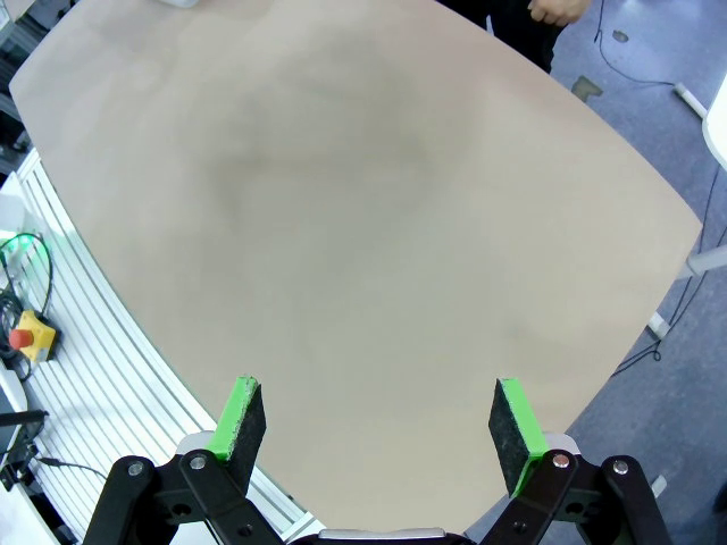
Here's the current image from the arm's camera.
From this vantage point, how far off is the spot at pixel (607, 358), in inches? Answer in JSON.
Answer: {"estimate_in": 16.0}
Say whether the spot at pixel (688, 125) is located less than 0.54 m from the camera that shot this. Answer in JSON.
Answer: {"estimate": false}
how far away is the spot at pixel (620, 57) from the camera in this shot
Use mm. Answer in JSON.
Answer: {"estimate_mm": 1372}
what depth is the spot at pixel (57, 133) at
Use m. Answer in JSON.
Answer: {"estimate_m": 0.542}
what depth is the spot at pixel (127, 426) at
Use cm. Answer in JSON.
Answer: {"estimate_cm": 61.0}
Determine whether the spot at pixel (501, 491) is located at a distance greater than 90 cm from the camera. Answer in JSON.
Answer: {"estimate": false}
